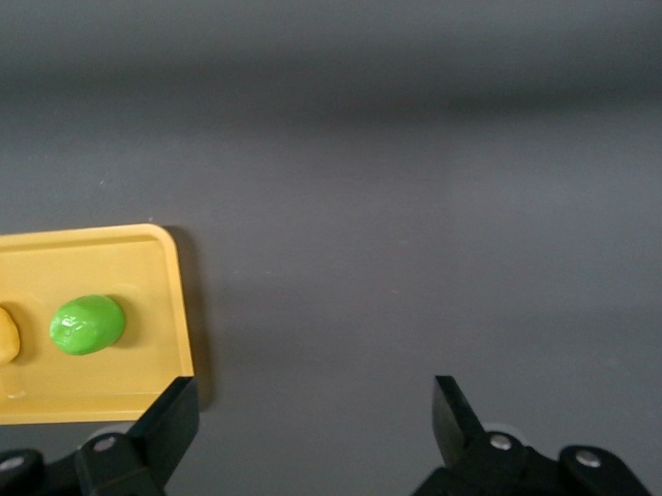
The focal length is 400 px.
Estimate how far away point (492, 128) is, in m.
0.476
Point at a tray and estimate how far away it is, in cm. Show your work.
Pixel: (122, 262)
Edges: (91, 228), (97, 420)
Span in pixels = √((97 - 91)² + (420 - 228)²) = 192 px
Physical span ≈ 26.9 cm
Depth = focal length × physical span / span in pixels = 400 × 26.9 / 192 = 56.0 cm
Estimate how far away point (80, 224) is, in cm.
53.4
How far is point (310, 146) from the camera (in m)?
0.495
